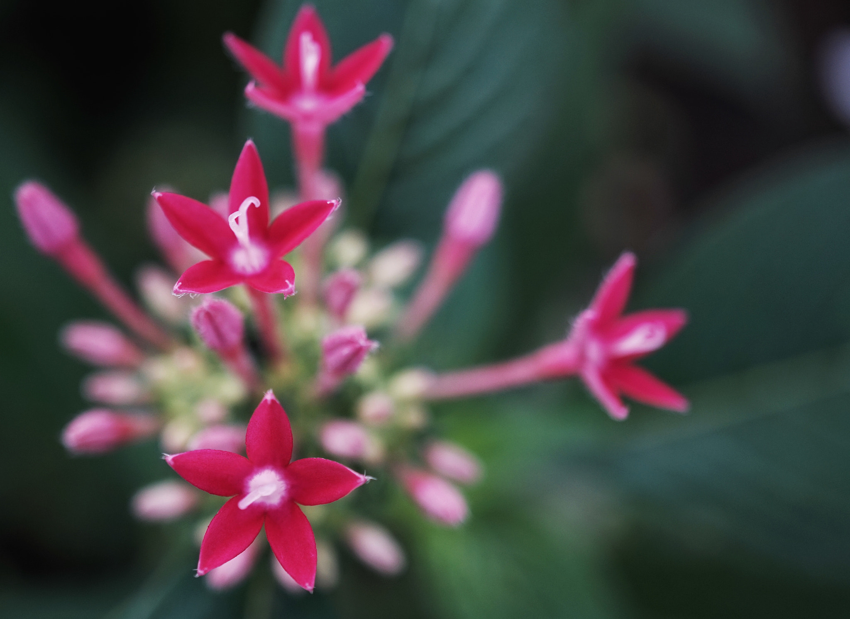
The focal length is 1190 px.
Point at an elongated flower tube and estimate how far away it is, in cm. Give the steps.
Position in the image: (588, 354)
Opposite edges: (425, 395), (682, 326)
Apparent span = sqrt((682 - 425)^2 + (395 - 326)^2) = 266 px
Real span ≈ 2.1 cm
Distance from the camera = focal length * real span / apparent span = 1190 * 2.1 / 266 = 9.4 cm
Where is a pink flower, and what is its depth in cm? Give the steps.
Position in the image: (265, 494)
Opposite edges: (248, 423), (314, 581)
Apparent span = sqrt((314 - 248)^2 + (581 - 423)^2) = 171 px
Real span ≈ 1.2 cm
Distance from the camera = focal length * real span / apparent span = 1190 * 1.2 / 171 = 8.4 cm
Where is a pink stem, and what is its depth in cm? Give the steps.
Position in the image: (110, 292)
Opposite edges: (64, 246), (167, 349)
Apparent span = sqrt((167 - 64)^2 + (349 - 246)^2) = 146 px
Real span ≈ 1.3 cm
Distance from the camera = focal length * real span / apparent span = 1190 * 1.3 / 146 = 10.6 cm
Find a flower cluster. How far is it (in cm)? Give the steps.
Position in the image: (306, 342)
Opposite edges: (66, 327), (683, 398)
Apparent span = sqrt((683 - 66)^2 + (398 - 327)^2) = 621 px
Real span ≈ 5.4 cm
Distance from the camera = focal length * real span / apparent span = 1190 * 5.4 / 621 = 10.3 cm
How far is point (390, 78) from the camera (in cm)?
11.9
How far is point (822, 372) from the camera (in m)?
0.12
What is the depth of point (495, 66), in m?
0.12
